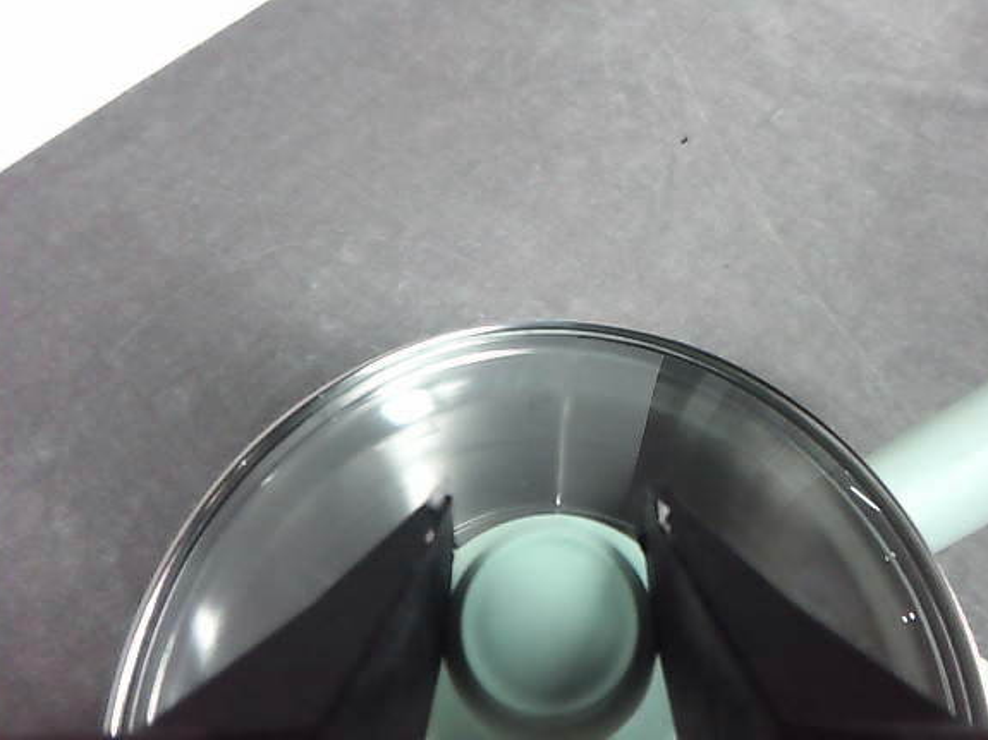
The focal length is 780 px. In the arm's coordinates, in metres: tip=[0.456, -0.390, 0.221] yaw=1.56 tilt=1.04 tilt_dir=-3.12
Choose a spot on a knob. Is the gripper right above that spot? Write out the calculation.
Knob: pixel (550, 630)
Going straight down, the gripper lands at: (555, 515)
Error right in the image ≈ 0.000 m
Error up in the image ≈ -0.019 m
Image right, in the arm's axes = (cos(yaw), sin(yaw)) = (cos(1.56), sin(1.56)) = (0.011, 1.000)
Image up, in the arm's axes = (-sin(yaw), cos(yaw)) = (-1.000, 0.011)
Move = error right * image right + error up * image up = 0.000 * (0.011, 1.000) + (-0.019) * (-1.000, 0.011) = (0.019, 0.000) m
Goal = tip + move = (0.456, -0.390) + (0.019, 0.000) = (0.475, -0.390) m
Distance to move = sqrt(0.019^2 + 0.000^2) = 0.019 m
Lined up (within 0.02 m)? 0.019 < 0.02, so yes
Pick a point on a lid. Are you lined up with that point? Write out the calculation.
Lid: pixel (504, 430)
Going straight down, the gripper lands at: (555, 515)
Error right in the image ≈ -0.016 m
Error up in the image ≈ 0.048 m
Image right, in the arm's axes = (cos(yaw), sin(yaw)) = (cos(1.56), sin(1.56)) = (0.011, 1.000)
Image up, in the arm's axes = (-sin(yaw), cos(yaw)) = (-1.000, 0.011)
Move = error right * image right + error up * image up = -0.016 * (0.011, 1.000) + 0.048 * (-1.000, 0.011) = (-0.048, -0.015) m
Goal = tip + move = (0.456, -0.390) + (-0.048, -0.015) = (0.408, -0.405) m
Distance to move = sqrt((-0.048)^2 + (-0.015)^2) = 0.050 m
Lined up (within 0.02 m)? 0.050 >= 0.02, so no
